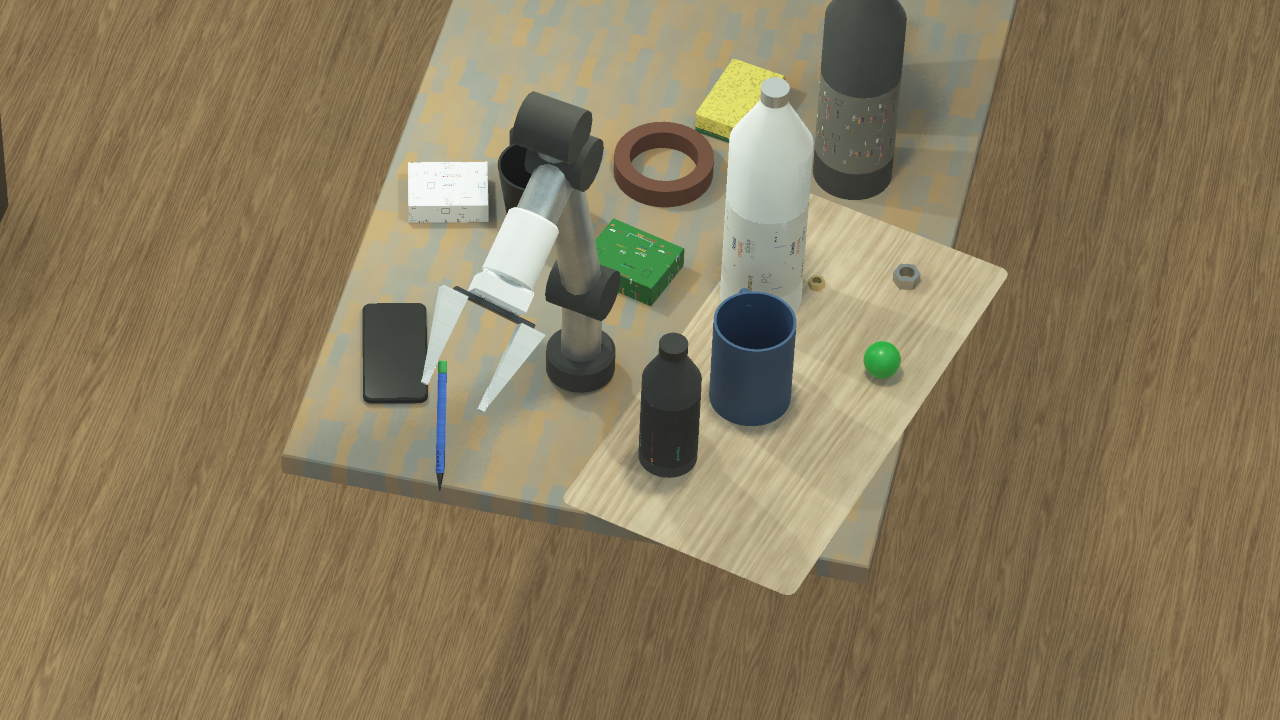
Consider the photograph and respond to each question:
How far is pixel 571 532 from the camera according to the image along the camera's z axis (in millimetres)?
6145

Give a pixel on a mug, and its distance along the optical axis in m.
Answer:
(752, 358), 5.121 m

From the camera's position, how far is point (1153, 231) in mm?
6537

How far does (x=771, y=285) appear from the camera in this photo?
5.252 m

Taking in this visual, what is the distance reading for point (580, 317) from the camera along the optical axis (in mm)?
5155

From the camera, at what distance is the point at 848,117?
534.2 centimetres

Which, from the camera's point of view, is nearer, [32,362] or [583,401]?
[583,401]

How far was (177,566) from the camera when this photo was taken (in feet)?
19.971

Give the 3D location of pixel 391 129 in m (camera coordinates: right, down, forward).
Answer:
(-0.333, -0.309, 6.625)

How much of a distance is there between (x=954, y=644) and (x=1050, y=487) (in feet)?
0.958

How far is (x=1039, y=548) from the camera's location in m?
6.150

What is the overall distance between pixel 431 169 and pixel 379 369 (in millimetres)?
287

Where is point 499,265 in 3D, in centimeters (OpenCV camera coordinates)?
(-13.9, -9.3, 487.2)

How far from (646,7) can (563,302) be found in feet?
1.994

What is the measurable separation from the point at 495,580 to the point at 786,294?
94.4cm

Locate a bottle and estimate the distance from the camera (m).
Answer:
(670, 410), 5.068 m

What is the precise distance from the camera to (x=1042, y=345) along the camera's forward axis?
6.388m

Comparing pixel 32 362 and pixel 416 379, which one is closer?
pixel 416 379
